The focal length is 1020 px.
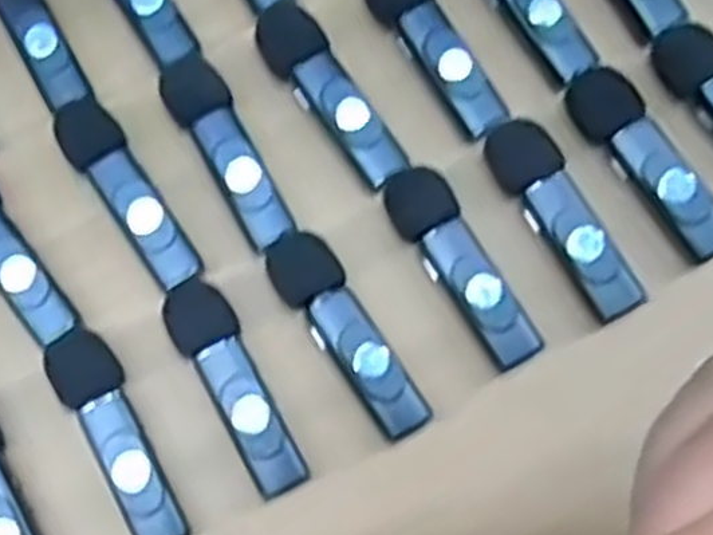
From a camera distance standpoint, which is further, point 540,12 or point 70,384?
point 540,12

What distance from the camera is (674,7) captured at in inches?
13.16

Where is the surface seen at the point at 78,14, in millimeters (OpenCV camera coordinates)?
(-90, -83, 324)

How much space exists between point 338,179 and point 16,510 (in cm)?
13.8

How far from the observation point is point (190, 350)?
29.1 centimetres

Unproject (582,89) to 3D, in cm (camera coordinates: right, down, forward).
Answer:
(6.7, -5.4, 32.5)

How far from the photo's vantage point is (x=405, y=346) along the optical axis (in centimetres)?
31.3

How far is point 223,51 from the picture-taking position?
0.33 metres

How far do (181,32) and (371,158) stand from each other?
0.07 m

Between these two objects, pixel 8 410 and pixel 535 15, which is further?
pixel 535 15

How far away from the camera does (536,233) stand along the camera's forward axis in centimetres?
31.9

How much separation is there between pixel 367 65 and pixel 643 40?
3.35 inches

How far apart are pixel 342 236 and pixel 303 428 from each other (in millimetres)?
60

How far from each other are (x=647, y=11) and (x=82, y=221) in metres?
0.19

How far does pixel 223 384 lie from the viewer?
0.29m

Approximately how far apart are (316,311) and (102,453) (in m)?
0.07

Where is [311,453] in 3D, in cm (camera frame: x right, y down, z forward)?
(-1.4, 5.4, 30.0)

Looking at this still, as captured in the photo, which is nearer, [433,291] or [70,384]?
[70,384]

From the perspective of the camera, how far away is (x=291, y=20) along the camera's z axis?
12.70 inches

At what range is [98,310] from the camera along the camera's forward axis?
30.1cm

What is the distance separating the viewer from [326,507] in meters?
0.29
